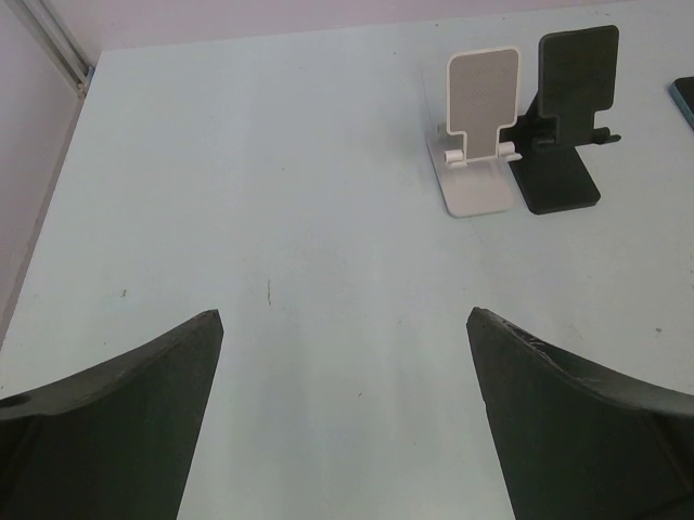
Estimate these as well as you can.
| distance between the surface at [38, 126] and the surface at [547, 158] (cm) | 59.0 |
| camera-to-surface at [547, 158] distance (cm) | 43.4 |
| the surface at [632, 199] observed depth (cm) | 41.3 |
